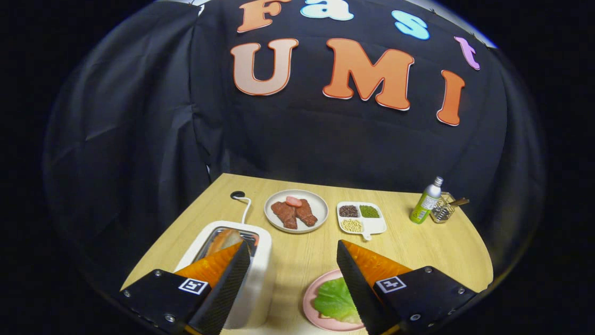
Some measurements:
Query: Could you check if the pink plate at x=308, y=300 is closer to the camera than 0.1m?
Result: No
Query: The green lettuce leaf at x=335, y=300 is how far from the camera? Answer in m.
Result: 0.234m
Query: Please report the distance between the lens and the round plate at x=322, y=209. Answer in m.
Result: 0.539m
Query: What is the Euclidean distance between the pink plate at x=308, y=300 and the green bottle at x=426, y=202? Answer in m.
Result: 0.474m
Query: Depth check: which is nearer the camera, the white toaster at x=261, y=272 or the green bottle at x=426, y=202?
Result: The white toaster
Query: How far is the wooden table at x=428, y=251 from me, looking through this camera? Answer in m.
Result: 0.358m
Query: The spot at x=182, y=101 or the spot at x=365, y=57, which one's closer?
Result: The spot at x=365, y=57
